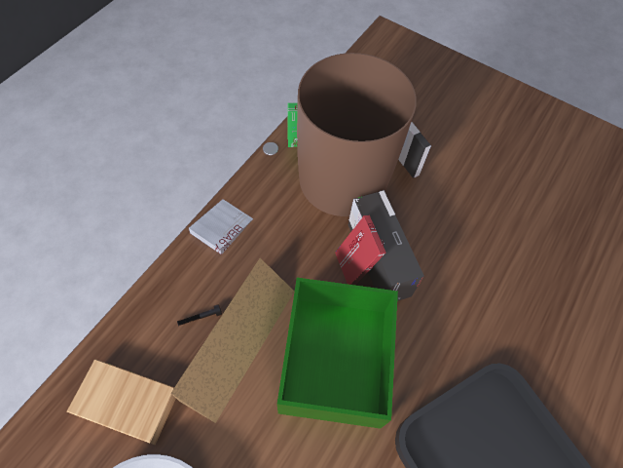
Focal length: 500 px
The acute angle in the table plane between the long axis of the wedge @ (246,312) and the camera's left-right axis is 62 degrees.
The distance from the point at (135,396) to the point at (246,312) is 4.9 inches.
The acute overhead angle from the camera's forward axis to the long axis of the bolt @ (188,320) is 65 degrees.
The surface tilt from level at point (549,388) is 0 degrees.
